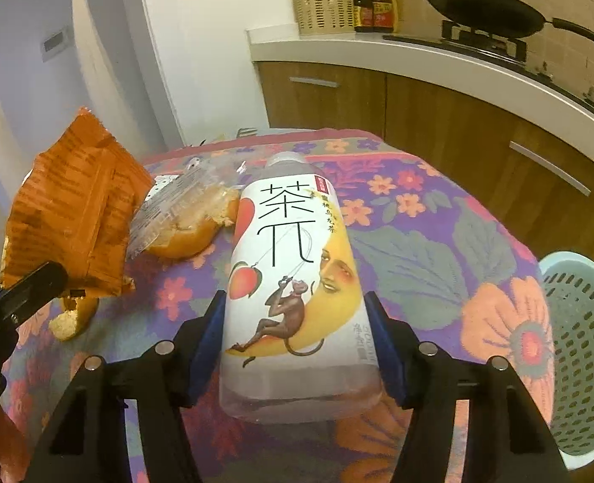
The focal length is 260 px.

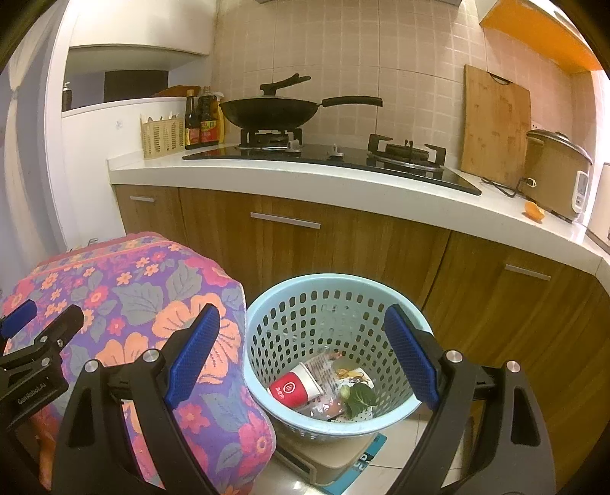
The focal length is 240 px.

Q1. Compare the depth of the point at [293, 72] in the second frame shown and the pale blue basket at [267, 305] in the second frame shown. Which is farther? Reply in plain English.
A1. The more distant is the point at [293, 72] in the second frame shown.

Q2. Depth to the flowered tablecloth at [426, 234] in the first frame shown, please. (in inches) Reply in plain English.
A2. I'd estimate 7 inches.

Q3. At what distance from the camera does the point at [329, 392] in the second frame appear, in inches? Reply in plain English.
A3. That's 13 inches.

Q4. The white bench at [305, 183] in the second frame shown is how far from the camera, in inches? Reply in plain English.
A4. Roughly 15 inches from the viewpoint.

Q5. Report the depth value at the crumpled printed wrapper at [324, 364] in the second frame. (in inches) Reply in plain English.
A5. 16 inches, roughly.

